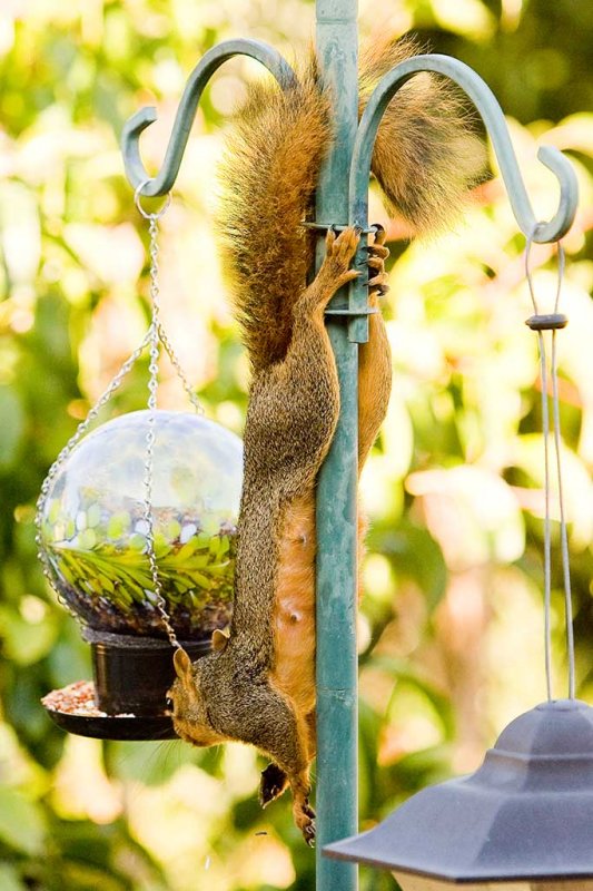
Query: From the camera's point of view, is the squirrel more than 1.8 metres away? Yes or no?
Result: no
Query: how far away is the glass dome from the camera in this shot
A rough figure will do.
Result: 1.3 metres
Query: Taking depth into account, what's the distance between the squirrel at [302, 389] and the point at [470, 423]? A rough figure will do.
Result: 0.5 metres
